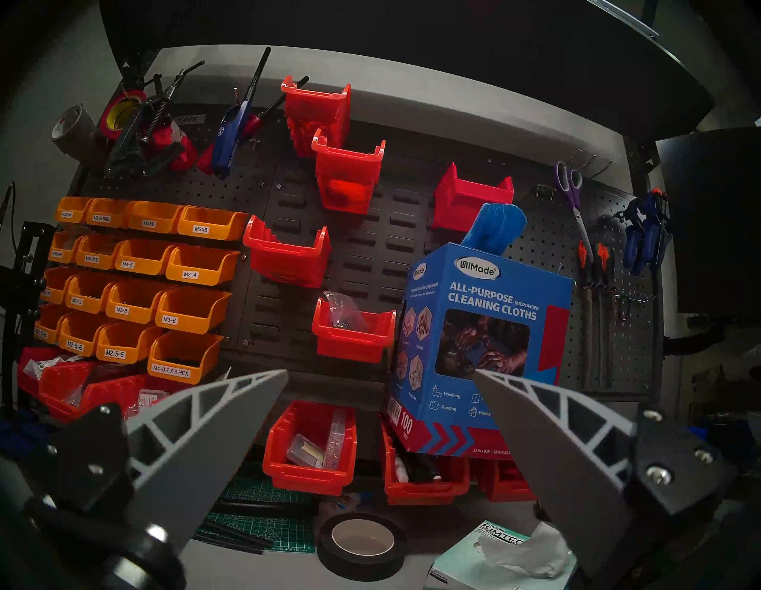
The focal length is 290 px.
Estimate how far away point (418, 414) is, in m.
0.310
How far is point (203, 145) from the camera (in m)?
0.540
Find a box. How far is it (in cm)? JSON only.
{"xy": [476, 308], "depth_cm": 32.4}
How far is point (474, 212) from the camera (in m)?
0.475
